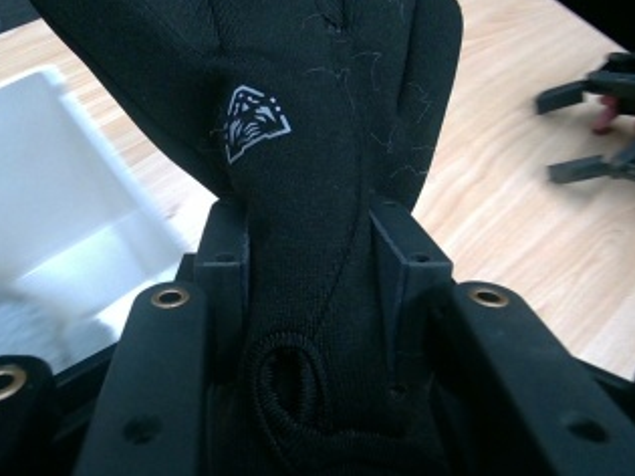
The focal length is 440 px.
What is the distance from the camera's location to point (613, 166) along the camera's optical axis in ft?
1.228

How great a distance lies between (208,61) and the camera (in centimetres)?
10.5

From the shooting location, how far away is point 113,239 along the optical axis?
0.298m

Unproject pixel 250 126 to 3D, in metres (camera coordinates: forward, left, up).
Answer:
(0.100, 0.016, 0.026)

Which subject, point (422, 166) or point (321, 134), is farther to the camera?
point (422, 166)

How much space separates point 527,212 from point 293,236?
360 millimetres

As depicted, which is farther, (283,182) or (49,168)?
(49,168)

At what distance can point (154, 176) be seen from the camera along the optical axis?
0.335 meters

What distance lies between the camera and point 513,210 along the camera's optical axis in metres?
0.399

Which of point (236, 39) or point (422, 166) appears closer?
point (236, 39)

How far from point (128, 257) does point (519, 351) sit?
280 millimetres

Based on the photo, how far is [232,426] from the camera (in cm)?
8.1

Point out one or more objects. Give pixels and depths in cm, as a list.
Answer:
- black glove (281, 107): 10.1 cm

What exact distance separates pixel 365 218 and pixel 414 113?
0.041 metres

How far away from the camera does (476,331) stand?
0.231 feet

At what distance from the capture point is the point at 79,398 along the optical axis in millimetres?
65

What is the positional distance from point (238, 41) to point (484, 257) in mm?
312

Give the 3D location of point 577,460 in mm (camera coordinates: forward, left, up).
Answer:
(49, -27, -24)
